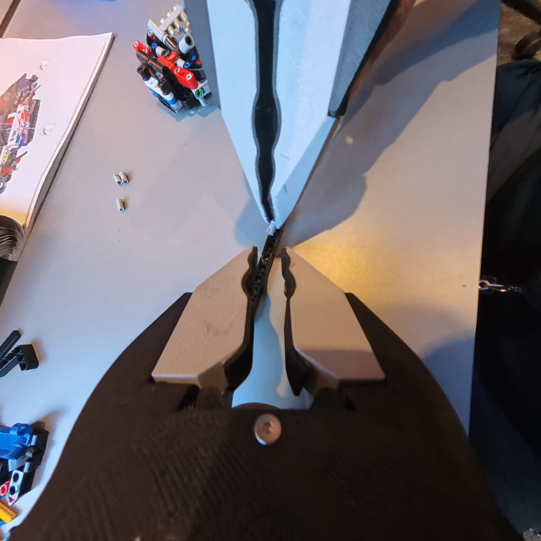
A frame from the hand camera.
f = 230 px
The spot at pixel (333, 381) and the spot at pixel (192, 65): which of them is farther from the lens? spot at pixel (192, 65)
How far is the spot at pixel (333, 381) from the spot at pixel (243, 75)? Report lengths in cm. Digits only. 12.7
Okay, how far behind the spot at pixel (243, 75) does the spot at pixel (43, 421) sit? Report lengths in cm. Digits only. 7.6
Looking at this photo, what's the depth of the spot at pixel (312, 226)? Report lengths in cm. Digits only. 16.1
Is it the spot at pixel (77, 254) or the spot at pixel (502, 66) that's farther from the camera? spot at pixel (502, 66)
Any idea how far the spot at pixel (502, 66) is from the spot at pixel (192, 65)? Report lengths in cm. Digits only. 32.0
